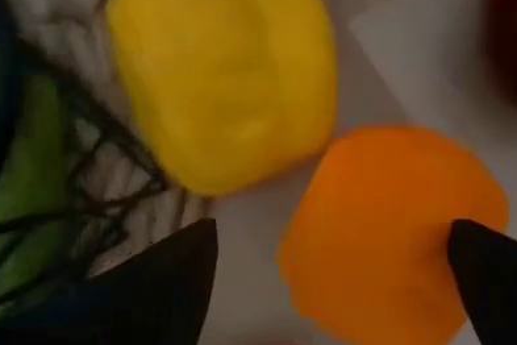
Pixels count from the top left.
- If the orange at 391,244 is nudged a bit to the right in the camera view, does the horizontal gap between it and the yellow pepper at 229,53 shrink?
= no
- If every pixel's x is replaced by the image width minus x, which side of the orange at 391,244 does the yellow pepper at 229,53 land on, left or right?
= right
